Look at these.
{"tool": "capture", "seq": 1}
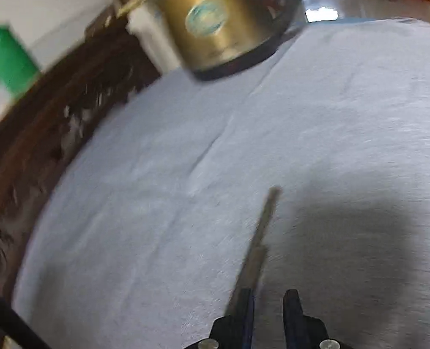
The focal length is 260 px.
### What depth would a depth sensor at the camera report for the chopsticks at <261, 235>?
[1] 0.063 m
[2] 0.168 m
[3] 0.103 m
[2]

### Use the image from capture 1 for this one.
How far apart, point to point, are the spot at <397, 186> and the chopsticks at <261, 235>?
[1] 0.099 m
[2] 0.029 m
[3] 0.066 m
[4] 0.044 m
[1]

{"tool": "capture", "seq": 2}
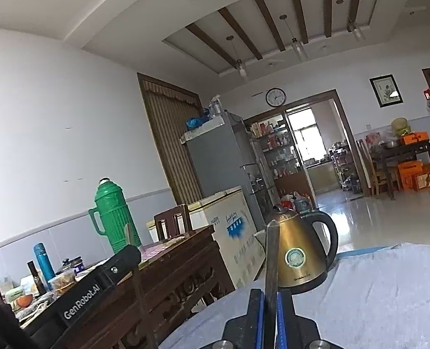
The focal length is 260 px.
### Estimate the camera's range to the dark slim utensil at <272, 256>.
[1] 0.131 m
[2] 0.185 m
[1]

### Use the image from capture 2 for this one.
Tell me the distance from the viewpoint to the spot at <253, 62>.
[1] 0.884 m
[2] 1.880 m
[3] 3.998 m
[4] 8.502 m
[3]

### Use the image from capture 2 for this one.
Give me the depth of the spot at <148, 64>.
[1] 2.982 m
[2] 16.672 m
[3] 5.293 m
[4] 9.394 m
[1]

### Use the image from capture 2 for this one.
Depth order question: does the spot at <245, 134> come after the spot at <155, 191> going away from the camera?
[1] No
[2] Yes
[2]

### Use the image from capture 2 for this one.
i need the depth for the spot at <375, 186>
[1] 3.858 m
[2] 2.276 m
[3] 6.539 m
[1]

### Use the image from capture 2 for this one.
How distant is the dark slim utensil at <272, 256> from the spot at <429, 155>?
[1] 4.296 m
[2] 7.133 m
[1]

